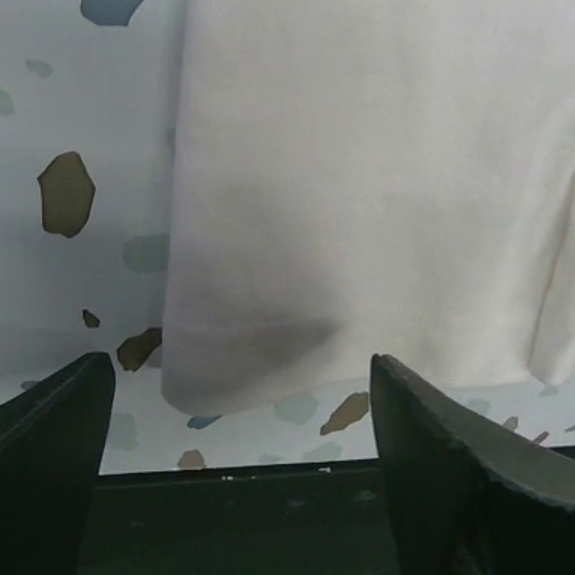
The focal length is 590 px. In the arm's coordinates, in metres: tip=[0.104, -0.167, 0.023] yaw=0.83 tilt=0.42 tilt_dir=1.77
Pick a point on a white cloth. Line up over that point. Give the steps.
White cloth: pixel (460, 153)
Spot straight below the gripper: (225, 329)
Offset right in the image ≈ 0.065 m
Offset up in the image ≈ 0.046 m
Image right, in the arm's axes = (cos(yaw), sin(yaw)) = (cos(0.83), sin(0.83)) = (0.675, 0.738)
Image up, in the arm's axes = (-sin(yaw), cos(yaw)) = (-0.738, 0.675)
Move = offset right × image right + offset up × image up = 0.065 × (0.675, 0.738) + 0.046 × (-0.738, 0.675) = (0.010, 0.079) m
Goal = tip + move = (0.104, -0.167) + (0.010, 0.079) = (0.114, -0.088) m
Length of the move = √(0.010² + 0.079²) = 0.080 m
Lined up before moving (within 0.02 m)? 0.080 ≥ 0.02, so no
